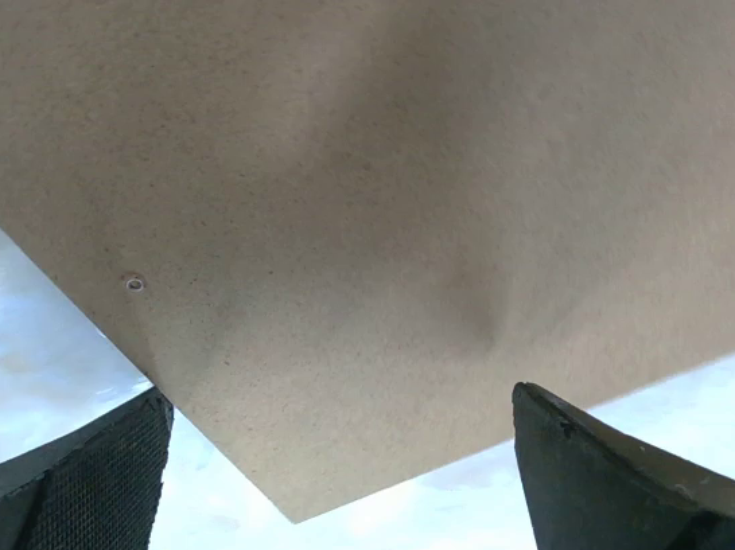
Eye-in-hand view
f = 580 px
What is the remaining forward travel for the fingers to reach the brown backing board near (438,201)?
18 mm.

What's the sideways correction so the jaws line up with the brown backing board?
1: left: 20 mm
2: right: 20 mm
2

